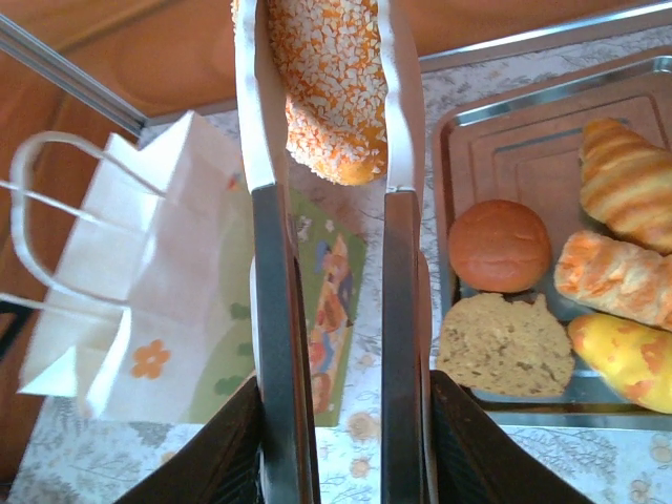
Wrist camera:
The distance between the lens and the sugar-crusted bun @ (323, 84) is 12.3 cm.
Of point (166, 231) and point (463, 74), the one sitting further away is point (463, 74).
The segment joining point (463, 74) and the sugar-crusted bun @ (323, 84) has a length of 45.5 cm.
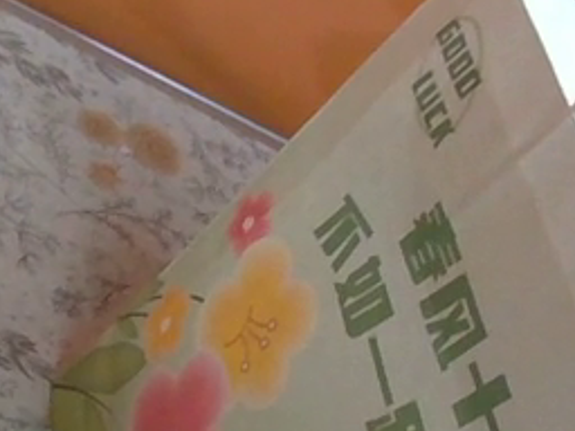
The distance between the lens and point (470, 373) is 20.7 cm.
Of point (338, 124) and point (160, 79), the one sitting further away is point (160, 79).
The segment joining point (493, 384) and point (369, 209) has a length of 6.9 cm.
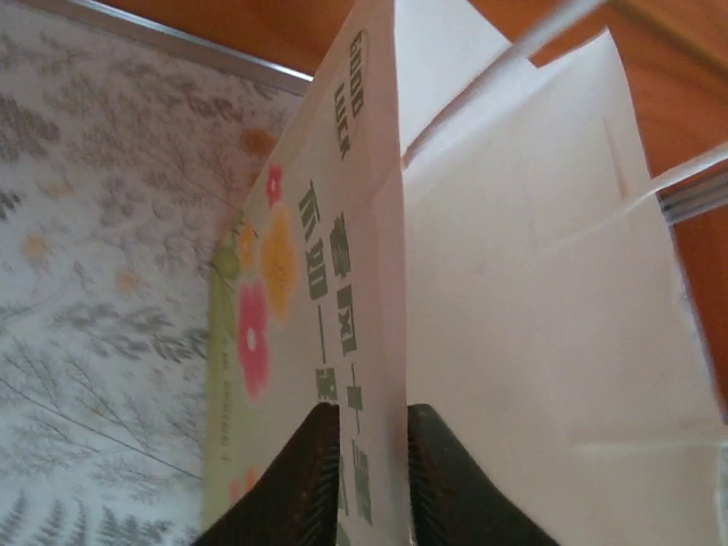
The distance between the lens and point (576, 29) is 43.0 cm.
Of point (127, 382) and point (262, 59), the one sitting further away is point (262, 59).
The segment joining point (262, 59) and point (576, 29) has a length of 30.9 cm.
